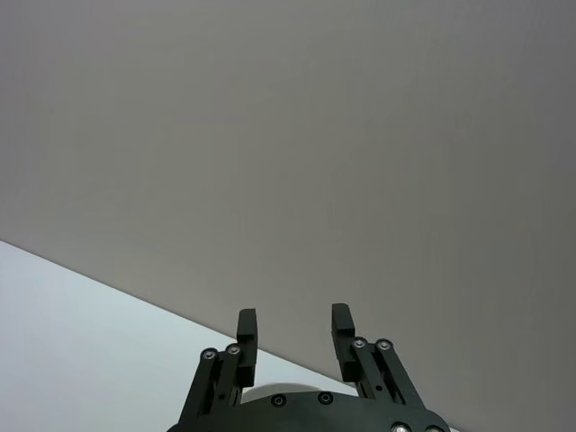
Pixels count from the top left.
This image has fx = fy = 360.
Which has the larger depth value, the surface at (x=67, y=263) or the grey wall located at (x=288, y=134)?

The surface at (x=67, y=263).

Measure how far the surface at (x=122, y=76) and the grey wall located at (x=288, y=134) are from each other. Give it in inches.

8.4 in.

So how far away from us is the surface at (x=83, y=60) in this picture? Give it in inches.

16.2 in.

Say the depth of the surface at (x=415, y=328). Give it in inches.

12.8 in.

Tell me which of the surface at (x=543, y=265) and the surface at (x=122, y=295) sits nearer to the lens.

The surface at (x=543, y=265).

